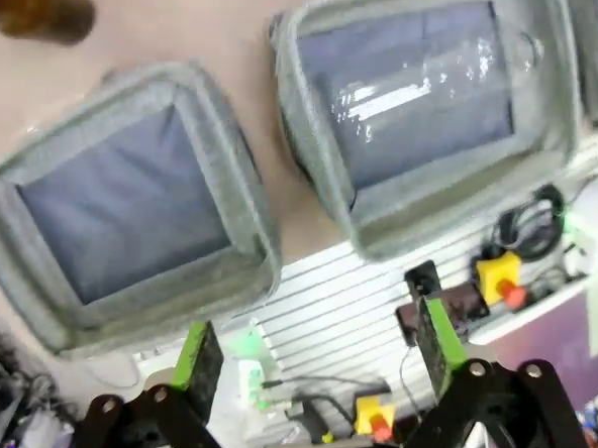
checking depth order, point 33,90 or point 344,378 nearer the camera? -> Point 33,90
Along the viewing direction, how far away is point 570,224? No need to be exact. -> 58 centimetres
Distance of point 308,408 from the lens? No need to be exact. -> 64 centimetres
